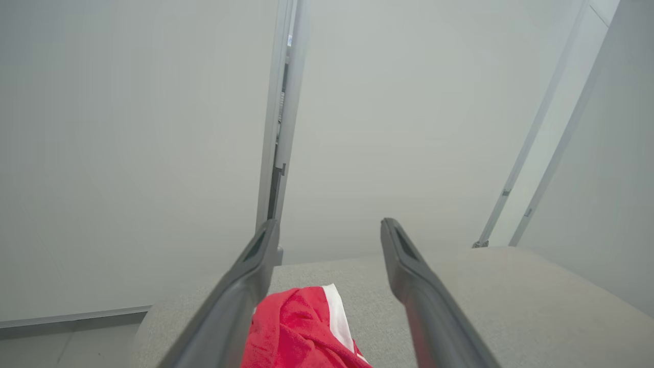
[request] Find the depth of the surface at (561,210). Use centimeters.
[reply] Around 93.2cm.
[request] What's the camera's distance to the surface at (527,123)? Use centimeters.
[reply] Looks like 103.0cm.
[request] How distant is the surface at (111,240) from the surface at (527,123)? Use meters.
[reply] Roughly 1.490m in a straight line.
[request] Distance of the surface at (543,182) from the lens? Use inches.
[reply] Looks like 39.4in.
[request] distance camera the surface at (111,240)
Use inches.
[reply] 23.5in or so.
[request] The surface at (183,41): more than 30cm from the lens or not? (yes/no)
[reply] yes
